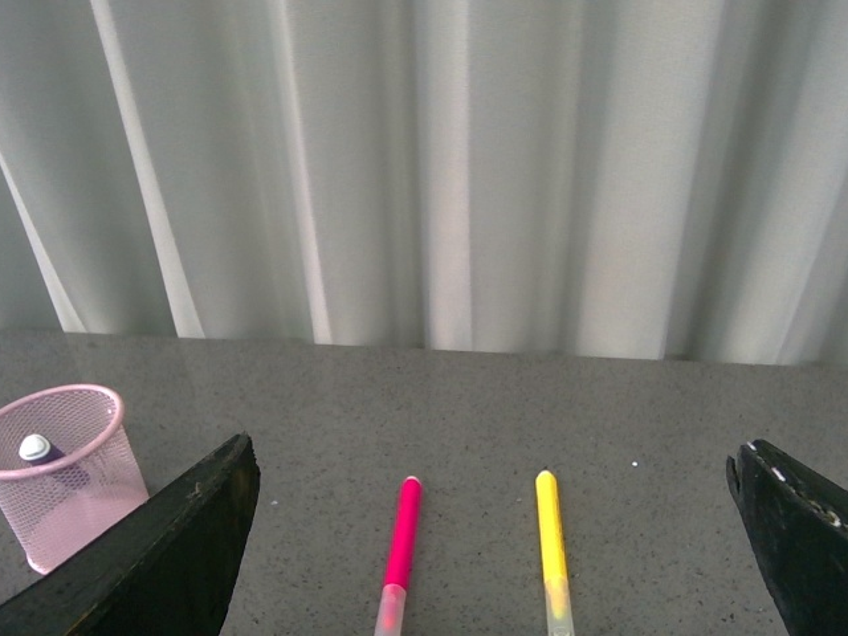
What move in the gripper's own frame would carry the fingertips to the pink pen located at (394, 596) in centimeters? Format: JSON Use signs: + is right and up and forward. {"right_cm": -3, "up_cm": -27, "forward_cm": 13}
